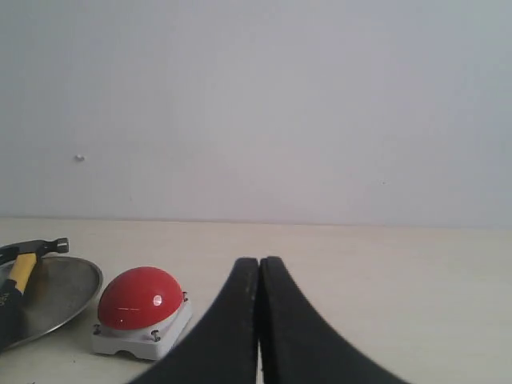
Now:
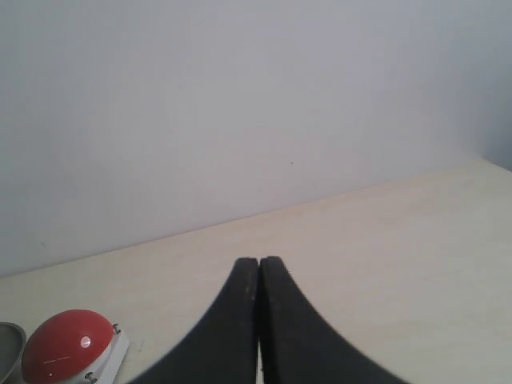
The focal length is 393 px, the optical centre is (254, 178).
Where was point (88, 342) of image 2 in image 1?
[159, 301]
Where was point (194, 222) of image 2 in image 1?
[269, 216]
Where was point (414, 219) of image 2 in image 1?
[508, 276]
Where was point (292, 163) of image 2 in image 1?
[384, 183]
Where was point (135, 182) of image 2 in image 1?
[225, 164]
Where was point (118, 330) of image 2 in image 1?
[186, 299]
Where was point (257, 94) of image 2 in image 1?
[367, 105]
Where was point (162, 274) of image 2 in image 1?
[230, 256]
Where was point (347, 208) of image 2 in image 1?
[433, 244]
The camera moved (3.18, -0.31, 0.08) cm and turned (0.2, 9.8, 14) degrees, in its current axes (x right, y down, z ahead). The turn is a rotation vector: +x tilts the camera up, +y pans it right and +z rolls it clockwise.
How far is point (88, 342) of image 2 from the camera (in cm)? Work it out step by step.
Match in image 1: (159, 301)
Lens distortion: small
Without the rotation = (159, 301) rotated by (-0.2, -9.8, -14) degrees = (120, 338)
Parallax in x = 120 - 88 = 32 px
Pixels from centre = 120 - 254 = -134 px
Depth = (focal length * move right - pixels from centre * move ahead) / parallax = (393 * 3.18 - (-134) * 0.08) / 32 = (1249.74 - (-10.72)) / 32 = 1260.46 / 32 = 39.4 cm
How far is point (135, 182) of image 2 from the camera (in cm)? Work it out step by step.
Match in image 1: (225, 164)
Lens distortion: small
Without the rotation = (225, 164) rotated by (-0.2, -9.8, -14) degrees = (154, 181)
Parallax in x = 154 - 135 = 19 px
Pixels from centre = 154 - 254 = -100 px
Depth = (focal length * move right - pixels from centre * move ahead) / parallax = (393 * 3.18 - (-100) * 0.08) / 19 = (1249.74 - (-8)) / 19 = 1257.74 / 19 = 66.2 cm
